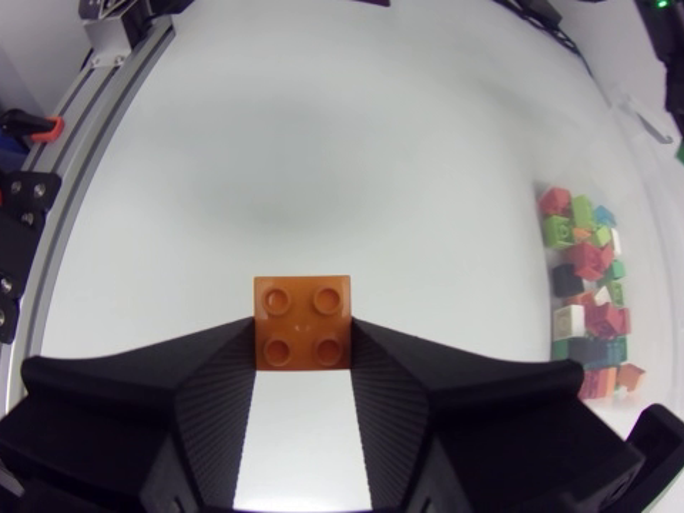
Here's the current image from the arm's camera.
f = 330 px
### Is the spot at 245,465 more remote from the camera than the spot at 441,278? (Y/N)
N

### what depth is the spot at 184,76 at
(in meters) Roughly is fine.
About 0.31 metres

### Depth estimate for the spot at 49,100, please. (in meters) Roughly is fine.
About 0.32 metres

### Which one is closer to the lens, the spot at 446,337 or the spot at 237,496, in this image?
The spot at 237,496

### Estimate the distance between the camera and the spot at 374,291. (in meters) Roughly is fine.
About 0.26 metres

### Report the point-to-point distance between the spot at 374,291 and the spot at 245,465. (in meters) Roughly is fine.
About 0.17 metres

